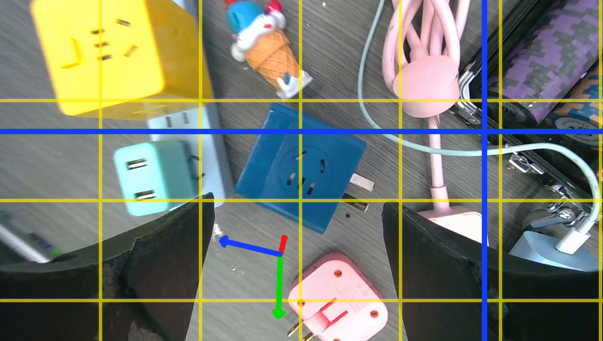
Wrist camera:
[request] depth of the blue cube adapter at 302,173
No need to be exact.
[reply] The camera is separated from the blue cube adapter at 302,173 by 17 centimetres.
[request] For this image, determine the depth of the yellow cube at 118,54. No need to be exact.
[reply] The camera sees the yellow cube at 118,54 at a depth of 15 centimetres.
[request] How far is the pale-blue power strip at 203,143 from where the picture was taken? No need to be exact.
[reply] The pale-blue power strip at 203,143 appears at a camera distance of 21 centimetres.
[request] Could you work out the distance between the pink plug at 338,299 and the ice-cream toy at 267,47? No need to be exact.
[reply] Measured point to point, the pink plug at 338,299 and the ice-cream toy at 267,47 are 18 centimetres apart.
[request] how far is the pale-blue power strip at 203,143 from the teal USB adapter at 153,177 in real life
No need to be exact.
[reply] distance from the teal USB adapter at 153,177 to the pale-blue power strip at 203,143 is roughly 5 centimetres
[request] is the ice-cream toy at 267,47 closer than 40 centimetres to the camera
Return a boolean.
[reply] True
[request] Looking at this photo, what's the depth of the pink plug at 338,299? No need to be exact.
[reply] The camera is separated from the pink plug at 338,299 by 22 centimetres.
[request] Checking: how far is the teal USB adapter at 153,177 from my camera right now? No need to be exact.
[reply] In camera coordinates, the teal USB adapter at 153,177 has a depth of 17 centimetres.
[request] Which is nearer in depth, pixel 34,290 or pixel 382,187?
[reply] Looking at pixel 34,290 and pixel 382,187, what sits nearer the lens is pixel 34,290.
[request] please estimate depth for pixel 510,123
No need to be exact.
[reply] The z-distance from the camera to pixel 510,123 is 18 centimetres.
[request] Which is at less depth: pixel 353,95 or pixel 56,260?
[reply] In this photo, of pixel 353,95 and pixel 56,260, the one closer to the camera is pixel 56,260.
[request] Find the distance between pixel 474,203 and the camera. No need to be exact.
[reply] Pixel 474,203 sits 22 centimetres from the camera.
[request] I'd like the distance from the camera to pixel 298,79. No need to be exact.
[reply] The estimated depth of pixel 298,79 from the camera is 20 centimetres.
